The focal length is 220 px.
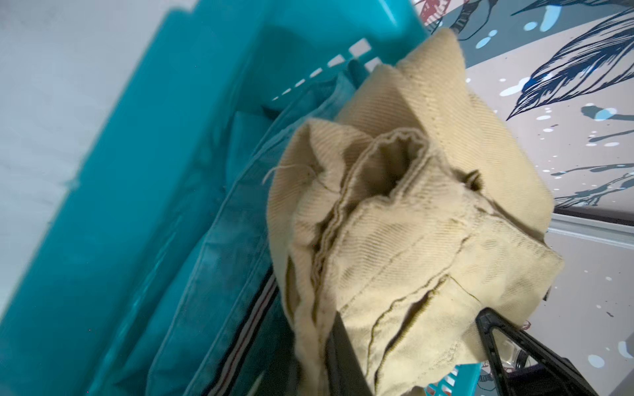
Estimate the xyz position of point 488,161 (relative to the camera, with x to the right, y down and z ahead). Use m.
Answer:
(0.105, -0.019, 0.134)

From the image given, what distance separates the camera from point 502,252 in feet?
0.552

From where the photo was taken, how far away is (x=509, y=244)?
165 millimetres

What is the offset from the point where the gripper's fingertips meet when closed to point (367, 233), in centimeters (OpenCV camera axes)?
(2.3, -3.5, 0.0)

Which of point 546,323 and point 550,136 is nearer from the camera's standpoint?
point 550,136

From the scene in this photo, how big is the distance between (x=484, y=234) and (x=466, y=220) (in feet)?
0.109

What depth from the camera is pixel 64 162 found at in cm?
11.1

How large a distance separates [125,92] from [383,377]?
227 millimetres

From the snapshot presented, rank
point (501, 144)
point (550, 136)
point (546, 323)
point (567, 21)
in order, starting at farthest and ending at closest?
1. point (546, 323)
2. point (550, 136)
3. point (567, 21)
4. point (501, 144)

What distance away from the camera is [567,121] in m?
0.342

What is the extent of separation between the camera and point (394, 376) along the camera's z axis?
161mm

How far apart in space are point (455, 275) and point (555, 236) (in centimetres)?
71.0

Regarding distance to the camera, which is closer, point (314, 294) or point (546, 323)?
point (314, 294)

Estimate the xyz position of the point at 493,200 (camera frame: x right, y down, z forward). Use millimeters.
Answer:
(122, 4, 150)

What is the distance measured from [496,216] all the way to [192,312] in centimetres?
19.7

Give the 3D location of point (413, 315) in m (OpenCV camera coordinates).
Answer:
(0.069, 0.079, 0.154)

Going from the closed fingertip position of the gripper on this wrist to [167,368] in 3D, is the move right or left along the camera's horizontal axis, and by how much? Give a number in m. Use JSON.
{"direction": "left", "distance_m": 0.079}

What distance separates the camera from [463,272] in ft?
0.553

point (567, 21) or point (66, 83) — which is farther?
point (567, 21)

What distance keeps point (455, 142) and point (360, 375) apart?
0.344 feet

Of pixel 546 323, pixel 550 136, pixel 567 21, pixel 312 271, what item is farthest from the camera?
pixel 546 323

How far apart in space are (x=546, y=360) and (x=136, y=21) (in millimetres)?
348

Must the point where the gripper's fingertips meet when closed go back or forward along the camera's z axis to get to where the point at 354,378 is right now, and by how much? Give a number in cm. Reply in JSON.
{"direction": "back", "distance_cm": 3.5}

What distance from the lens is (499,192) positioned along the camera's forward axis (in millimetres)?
151

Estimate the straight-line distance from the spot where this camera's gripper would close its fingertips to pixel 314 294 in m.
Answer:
0.025

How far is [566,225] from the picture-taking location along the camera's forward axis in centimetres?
58.9

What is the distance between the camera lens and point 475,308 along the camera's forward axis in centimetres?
19.1
